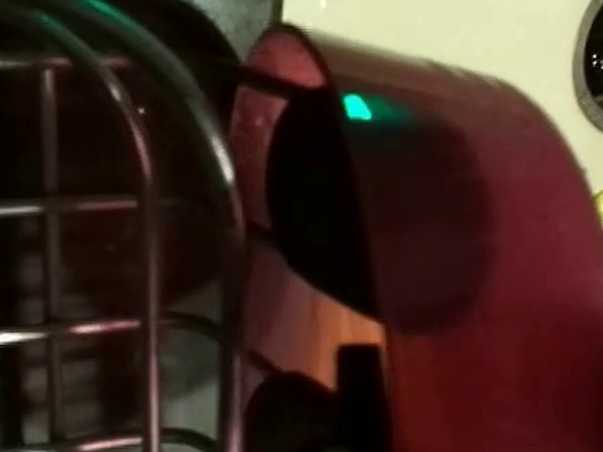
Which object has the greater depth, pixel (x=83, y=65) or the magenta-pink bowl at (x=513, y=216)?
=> pixel (x=83, y=65)
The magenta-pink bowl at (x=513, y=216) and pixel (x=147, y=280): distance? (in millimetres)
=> 104 millimetres
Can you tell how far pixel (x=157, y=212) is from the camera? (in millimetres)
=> 238 millimetres
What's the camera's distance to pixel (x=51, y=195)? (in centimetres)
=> 23.4 centimetres
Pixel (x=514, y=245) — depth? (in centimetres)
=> 16.2 centimetres
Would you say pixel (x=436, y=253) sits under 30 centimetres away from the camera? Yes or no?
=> yes
